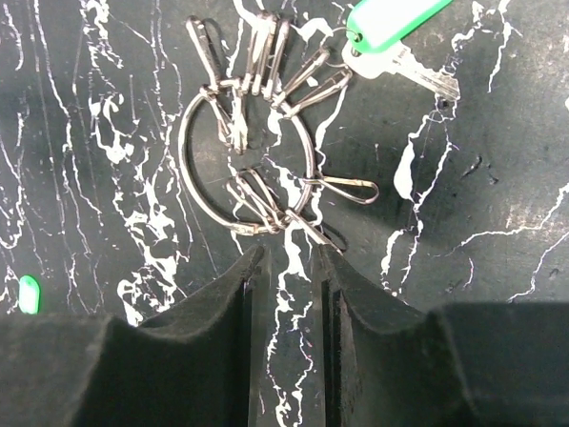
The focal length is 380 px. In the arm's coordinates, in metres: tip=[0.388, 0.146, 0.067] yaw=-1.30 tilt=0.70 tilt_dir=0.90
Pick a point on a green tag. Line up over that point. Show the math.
Green tag: pixel (403, 6)
Spot straight below the gripper: (325, 205)
Offset right in the picture ~ 0.031 m
Offset up in the picture ~ 0.091 m
Picture right, in the arm's axes = (cos(yaw), sin(yaw)) = (cos(-1.30), sin(-1.30)) = (0.267, -0.964)
Picture up, in the arm's axes = (-sin(yaw), cos(yaw)) = (0.964, 0.267)
Move = offset right * picture right + offset up * picture up = 0.031 * (0.267, -0.964) + 0.091 * (0.964, 0.267) = (0.096, -0.006) m
New position = tip + move = (0.388, 0.146) + (0.096, -0.006) = (0.484, 0.140) m
Length of the move = sqrt(0.096**2 + (-0.006)**2) = 0.096 m
Lined up before the move (within 0.02 m)? 0.096 >= 0.02, so no
